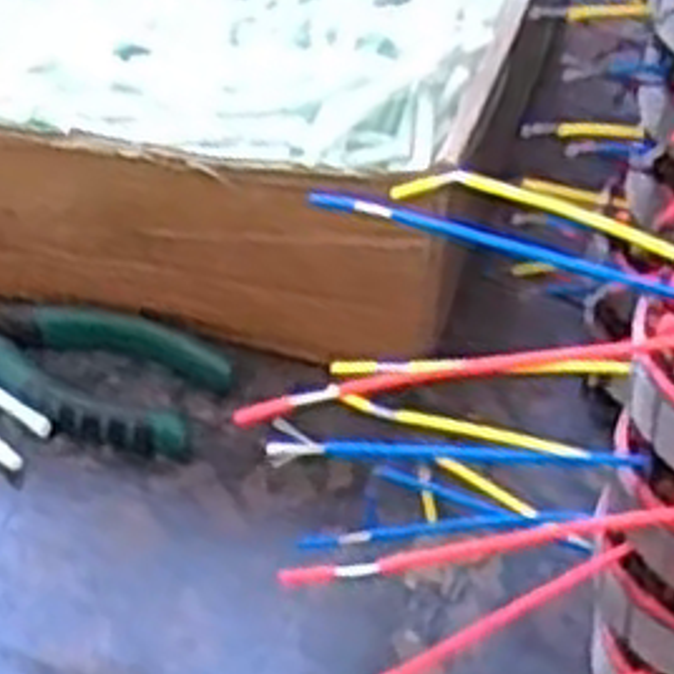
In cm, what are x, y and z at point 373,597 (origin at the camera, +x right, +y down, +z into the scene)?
(1.1, 7.9, 48.4)

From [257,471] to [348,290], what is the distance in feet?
0.22

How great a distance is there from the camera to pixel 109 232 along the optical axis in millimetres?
544

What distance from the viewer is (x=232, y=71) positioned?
0.59 m

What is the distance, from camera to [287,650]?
1.545 ft

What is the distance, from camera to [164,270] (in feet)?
1.80

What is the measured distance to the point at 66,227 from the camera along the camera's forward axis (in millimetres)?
548

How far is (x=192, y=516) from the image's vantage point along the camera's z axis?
1.678 feet

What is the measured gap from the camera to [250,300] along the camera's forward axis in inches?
21.18

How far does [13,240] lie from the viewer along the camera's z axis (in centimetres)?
55.5

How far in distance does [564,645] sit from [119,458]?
0.16m

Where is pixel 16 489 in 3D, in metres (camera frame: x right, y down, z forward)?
(-0.105, 0.050, 0.521)

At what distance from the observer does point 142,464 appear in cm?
52.8

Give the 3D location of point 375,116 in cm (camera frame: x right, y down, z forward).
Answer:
(1.3, -7.7, 56.5)
